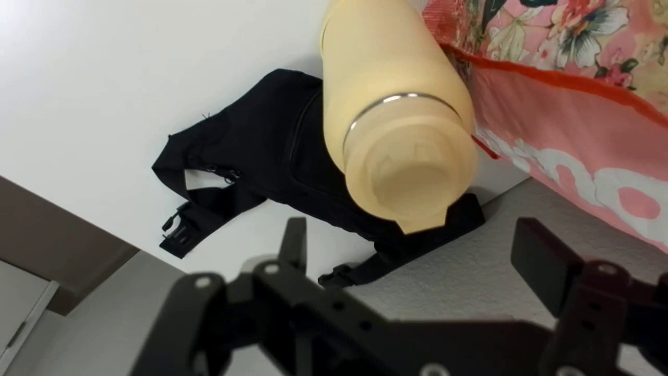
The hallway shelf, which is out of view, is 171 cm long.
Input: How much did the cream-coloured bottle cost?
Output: The photo doesn't show its price, so I can't tell.
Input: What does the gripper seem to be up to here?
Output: Possibly reaching for the items on the white surface
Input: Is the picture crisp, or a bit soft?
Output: It's a bit soft, with the light brightest on the white surface at the upper left.
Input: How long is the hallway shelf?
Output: 171 cm
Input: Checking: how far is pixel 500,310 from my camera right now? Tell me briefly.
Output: Looks like 17.5 inches.
